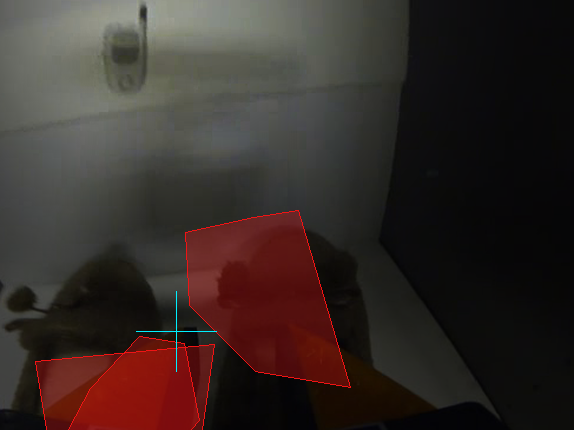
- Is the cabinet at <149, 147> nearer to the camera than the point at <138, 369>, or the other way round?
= point at <138, 369>
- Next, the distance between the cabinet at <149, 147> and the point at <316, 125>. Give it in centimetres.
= 11.2
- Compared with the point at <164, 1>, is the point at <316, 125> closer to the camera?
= nope
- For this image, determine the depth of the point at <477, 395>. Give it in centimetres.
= 20.2
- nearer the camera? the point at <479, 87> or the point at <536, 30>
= point at <536, 30>
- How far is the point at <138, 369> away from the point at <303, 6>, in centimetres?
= 22.4
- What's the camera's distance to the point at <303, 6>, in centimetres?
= 19.6
